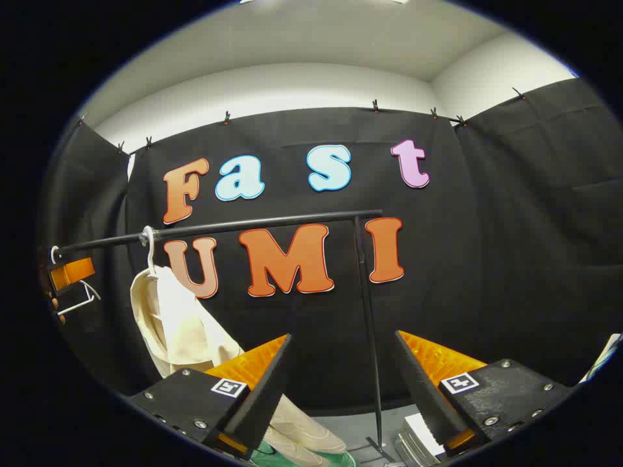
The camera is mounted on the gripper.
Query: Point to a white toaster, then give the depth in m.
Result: No white toaster visible
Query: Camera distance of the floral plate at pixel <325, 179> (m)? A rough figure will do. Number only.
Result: No floral plate in this image
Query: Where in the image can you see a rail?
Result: <220, 227>
